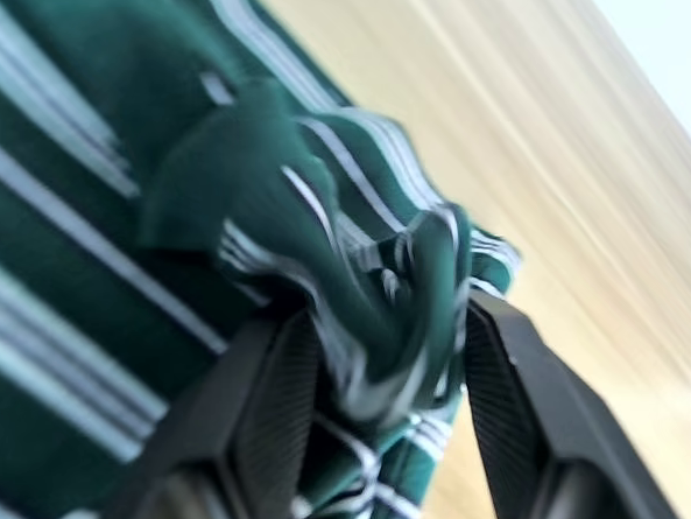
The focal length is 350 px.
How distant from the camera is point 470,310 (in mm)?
78

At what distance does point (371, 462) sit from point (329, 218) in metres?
0.06

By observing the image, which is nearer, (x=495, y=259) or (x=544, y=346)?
(x=544, y=346)

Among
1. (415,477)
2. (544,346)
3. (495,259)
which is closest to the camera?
(544,346)

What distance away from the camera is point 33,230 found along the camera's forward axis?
84 mm

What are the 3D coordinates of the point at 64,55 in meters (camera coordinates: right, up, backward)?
(-0.068, 0.049, -0.089)

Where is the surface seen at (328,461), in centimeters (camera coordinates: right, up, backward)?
(-0.4, -4.7, -8.1)

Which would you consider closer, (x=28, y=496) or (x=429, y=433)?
(x=28, y=496)

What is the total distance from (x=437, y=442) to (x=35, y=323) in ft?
0.34

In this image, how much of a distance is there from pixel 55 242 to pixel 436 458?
114 millimetres

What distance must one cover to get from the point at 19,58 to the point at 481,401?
132 millimetres

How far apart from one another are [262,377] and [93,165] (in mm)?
66

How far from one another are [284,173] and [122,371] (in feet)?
0.20

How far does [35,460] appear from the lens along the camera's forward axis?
0.07m

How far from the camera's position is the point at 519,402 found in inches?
2.29

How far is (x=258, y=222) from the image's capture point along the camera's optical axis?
8.1 centimetres

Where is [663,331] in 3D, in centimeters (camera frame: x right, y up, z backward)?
(22.9, -5.2, -24.4)

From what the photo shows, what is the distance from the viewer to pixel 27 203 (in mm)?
86

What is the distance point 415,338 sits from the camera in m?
0.07

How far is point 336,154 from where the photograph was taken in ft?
0.42

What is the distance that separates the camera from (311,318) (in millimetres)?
80

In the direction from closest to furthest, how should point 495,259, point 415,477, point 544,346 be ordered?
1. point 544,346
2. point 415,477
3. point 495,259
